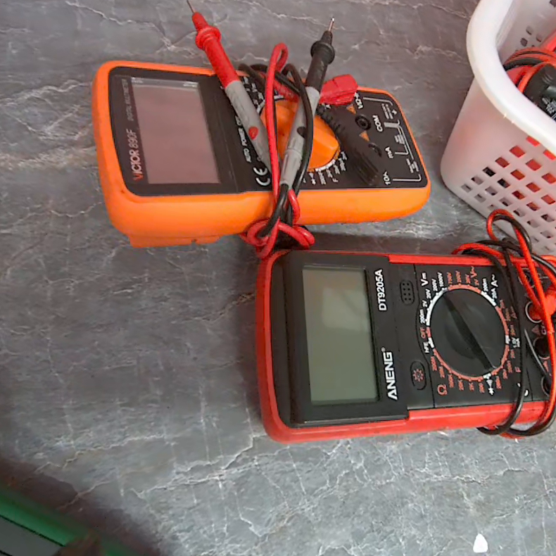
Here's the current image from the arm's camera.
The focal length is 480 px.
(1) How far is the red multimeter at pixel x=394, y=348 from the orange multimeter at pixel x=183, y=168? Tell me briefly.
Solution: Looks like 12.6 cm.
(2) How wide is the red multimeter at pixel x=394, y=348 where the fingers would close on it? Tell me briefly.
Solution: The red multimeter at pixel x=394, y=348: about 8.4 cm.
